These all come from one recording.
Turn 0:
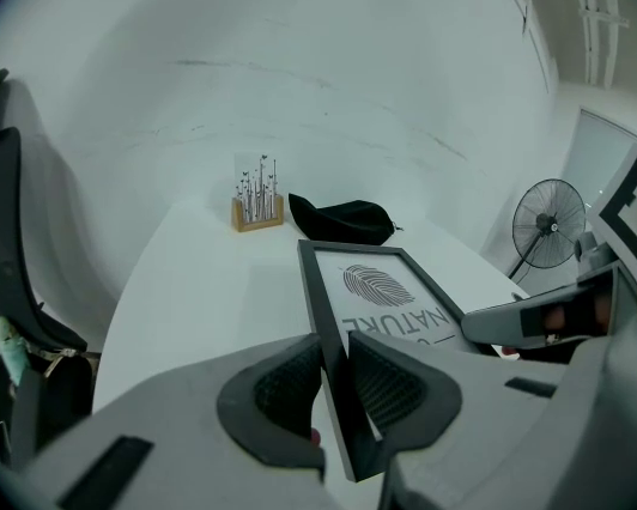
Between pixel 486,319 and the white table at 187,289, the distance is 32 cm.
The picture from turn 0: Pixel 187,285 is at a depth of 21 cm.
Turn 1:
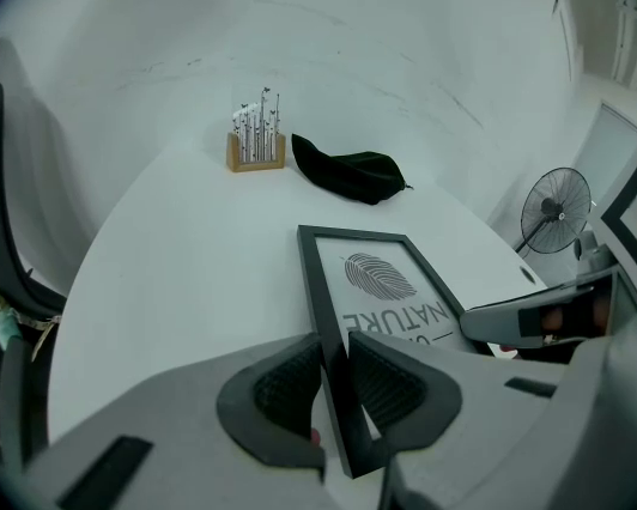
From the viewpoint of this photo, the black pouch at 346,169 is 30 cm away.
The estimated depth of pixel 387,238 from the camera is 22 cm.
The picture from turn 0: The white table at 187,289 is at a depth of 21 cm.
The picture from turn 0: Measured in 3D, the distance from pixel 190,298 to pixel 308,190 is 36 cm.
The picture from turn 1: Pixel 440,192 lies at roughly 55 cm from the camera.
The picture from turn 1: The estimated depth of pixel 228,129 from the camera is 31 cm.
